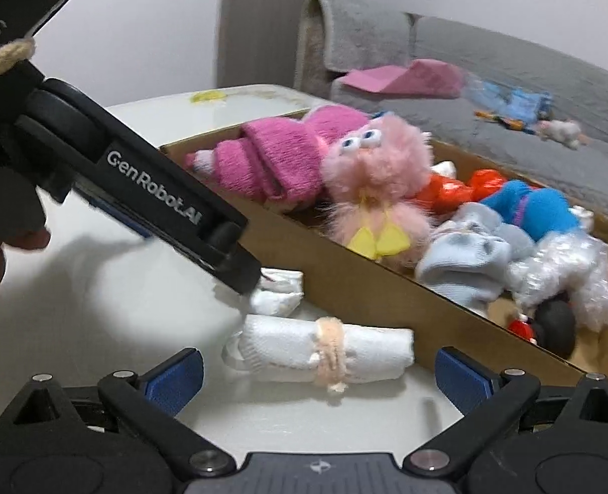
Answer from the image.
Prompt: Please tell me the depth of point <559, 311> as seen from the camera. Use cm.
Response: Roughly 16.5 cm.

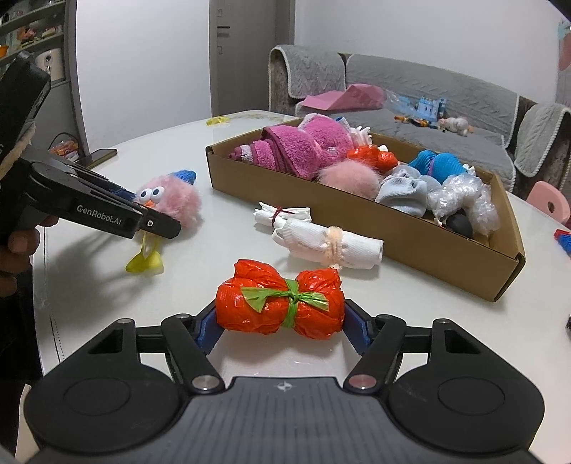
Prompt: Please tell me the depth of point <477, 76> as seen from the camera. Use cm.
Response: Roughly 104.0 cm.

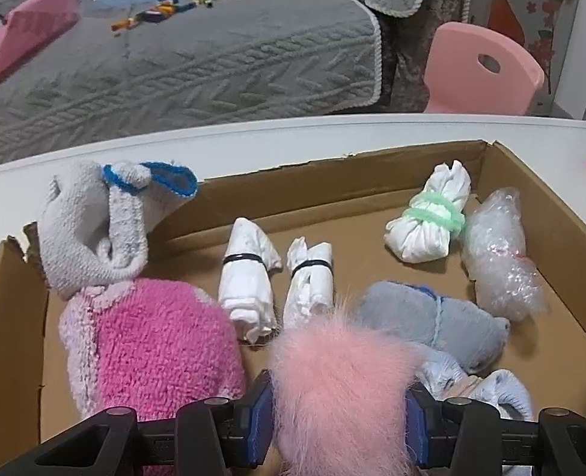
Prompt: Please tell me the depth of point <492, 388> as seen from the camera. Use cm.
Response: Roughly 14.6 cm.

